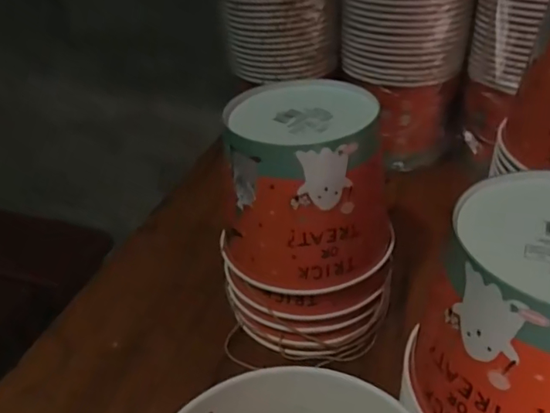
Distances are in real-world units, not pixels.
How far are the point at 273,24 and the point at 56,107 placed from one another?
76.1 cm

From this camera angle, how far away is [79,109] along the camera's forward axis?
1.24 m

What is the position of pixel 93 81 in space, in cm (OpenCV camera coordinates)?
(-42.0, -28.8, 119.4)

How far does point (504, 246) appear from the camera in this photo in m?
0.29

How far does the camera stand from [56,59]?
3.724 feet

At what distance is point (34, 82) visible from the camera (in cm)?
117.5

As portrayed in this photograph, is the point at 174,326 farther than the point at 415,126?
No

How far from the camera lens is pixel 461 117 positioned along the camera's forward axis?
2.337 ft

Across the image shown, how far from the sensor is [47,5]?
3.346 ft

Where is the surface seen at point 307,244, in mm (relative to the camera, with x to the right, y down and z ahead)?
(26, 30, 420)

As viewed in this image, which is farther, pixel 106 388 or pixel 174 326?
pixel 174 326

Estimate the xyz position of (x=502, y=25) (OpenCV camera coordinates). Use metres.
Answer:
(0.259, -0.206, 0.590)

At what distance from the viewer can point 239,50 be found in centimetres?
71.3

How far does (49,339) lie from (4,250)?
2.075 ft

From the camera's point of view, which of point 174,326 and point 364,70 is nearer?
point 174,326

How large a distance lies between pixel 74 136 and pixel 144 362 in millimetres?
908

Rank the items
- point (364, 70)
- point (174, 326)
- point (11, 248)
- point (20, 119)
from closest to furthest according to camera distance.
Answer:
point (174, 326) < point (364, 70) < point (11, 248) < point (20, 119)

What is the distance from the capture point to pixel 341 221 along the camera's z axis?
1.369ft

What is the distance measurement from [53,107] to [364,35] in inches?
33.28

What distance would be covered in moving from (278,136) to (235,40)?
0.35 m

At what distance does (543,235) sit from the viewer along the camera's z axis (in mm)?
301

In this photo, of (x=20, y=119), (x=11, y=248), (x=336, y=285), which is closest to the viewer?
(x=336, y=285)

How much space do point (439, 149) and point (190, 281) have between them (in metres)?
0.39
